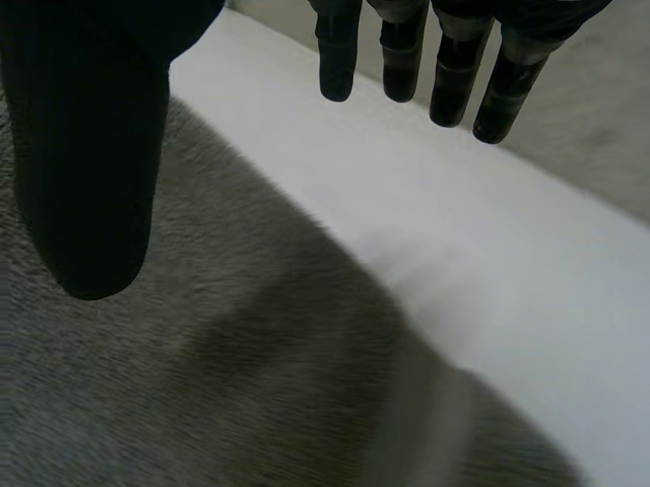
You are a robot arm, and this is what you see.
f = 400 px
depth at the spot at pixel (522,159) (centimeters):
58
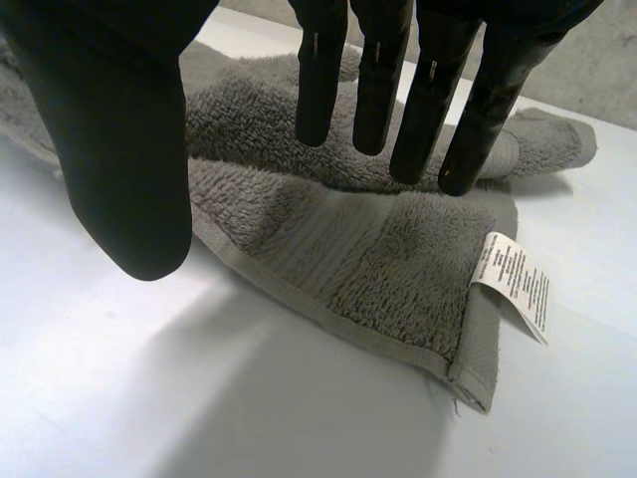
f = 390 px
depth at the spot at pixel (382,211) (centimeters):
33
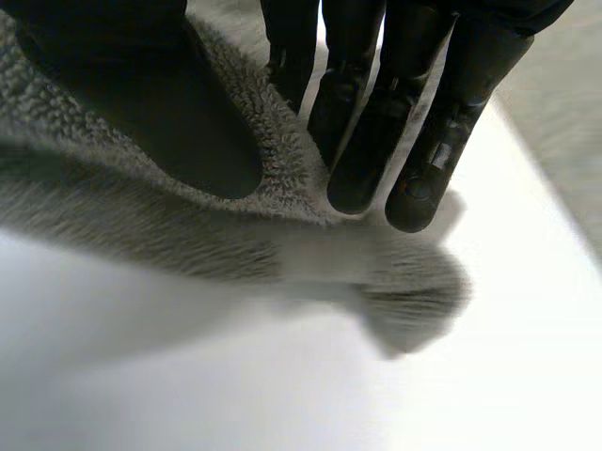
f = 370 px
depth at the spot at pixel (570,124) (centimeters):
56
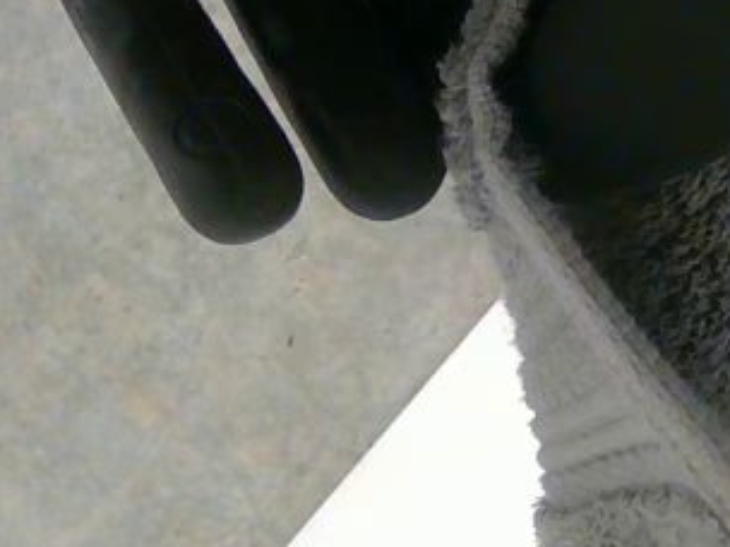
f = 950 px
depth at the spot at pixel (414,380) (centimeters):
74
